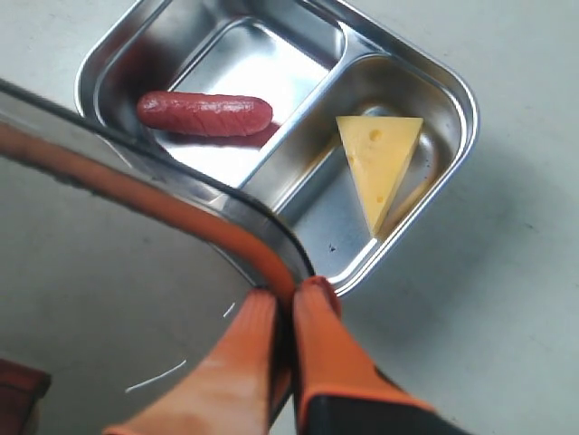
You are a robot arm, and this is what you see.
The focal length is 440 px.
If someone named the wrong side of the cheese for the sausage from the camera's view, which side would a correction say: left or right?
left
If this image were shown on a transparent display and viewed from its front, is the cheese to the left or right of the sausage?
right
